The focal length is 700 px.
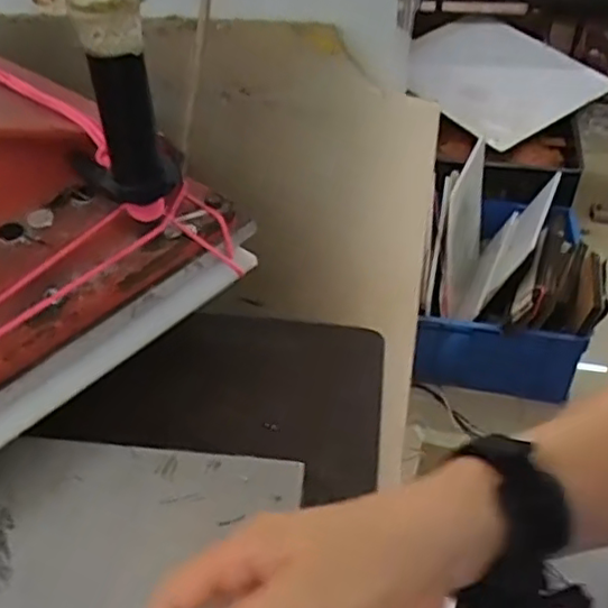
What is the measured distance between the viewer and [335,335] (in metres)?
0.586

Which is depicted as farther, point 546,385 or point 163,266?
point 546,385

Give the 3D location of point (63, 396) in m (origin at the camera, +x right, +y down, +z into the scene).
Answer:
(-0.153, 0.058, 0.445)

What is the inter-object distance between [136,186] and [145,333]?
0.338 ft

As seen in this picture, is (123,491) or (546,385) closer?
(123,491)

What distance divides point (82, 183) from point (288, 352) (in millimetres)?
213

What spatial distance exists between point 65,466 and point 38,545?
5.4 cm

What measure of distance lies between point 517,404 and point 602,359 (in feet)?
1.785

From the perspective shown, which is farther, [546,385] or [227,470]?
[546,385]

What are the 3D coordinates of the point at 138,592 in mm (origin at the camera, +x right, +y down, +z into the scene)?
(-93, 160, 405)

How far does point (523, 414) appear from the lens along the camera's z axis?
191.3 cm

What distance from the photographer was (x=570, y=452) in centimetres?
36.8

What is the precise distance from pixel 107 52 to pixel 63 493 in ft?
0.895

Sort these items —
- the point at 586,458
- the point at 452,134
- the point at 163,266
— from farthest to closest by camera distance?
1. the point at 452,134
2. the point at 163,266
3. the point at 586,458

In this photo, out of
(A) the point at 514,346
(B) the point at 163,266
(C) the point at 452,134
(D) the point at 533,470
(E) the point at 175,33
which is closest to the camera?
(D) the point at 533,470

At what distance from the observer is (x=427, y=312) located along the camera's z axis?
1.755 metres

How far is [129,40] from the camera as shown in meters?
0.370

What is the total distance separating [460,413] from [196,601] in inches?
64.94

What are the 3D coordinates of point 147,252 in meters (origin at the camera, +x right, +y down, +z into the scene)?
(-0.106, -0.035, 0.467)

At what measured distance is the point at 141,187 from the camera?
432mm

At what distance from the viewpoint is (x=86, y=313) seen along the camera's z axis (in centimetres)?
44.2

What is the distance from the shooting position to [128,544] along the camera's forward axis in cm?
42.4

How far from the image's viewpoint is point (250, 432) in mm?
516
